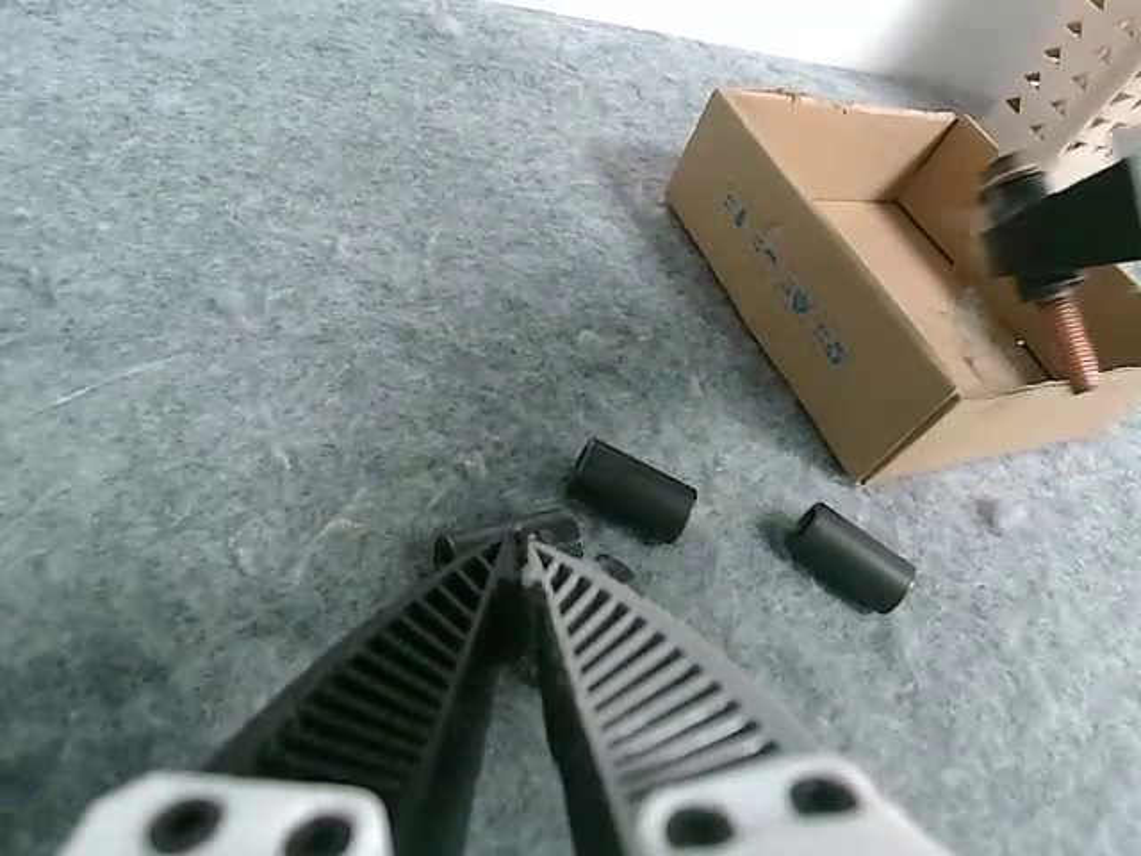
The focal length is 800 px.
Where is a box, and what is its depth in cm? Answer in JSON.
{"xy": [842, 195], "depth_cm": 40.1}
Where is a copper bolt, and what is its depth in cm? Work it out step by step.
Pixel: (1075, 348)
Edges: (1057, 297), (1089, 389)
Apparent size = √((1089 - 1057)² + (389 - 297)²) = 97 px
Real size ≈ 2.8 cm
Depth = focal length × real size / apparent size = 800 × 2.8 / 97 = 23.1 cm
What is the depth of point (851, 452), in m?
0.271
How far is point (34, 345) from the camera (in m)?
0.204
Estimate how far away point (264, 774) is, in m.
0.079
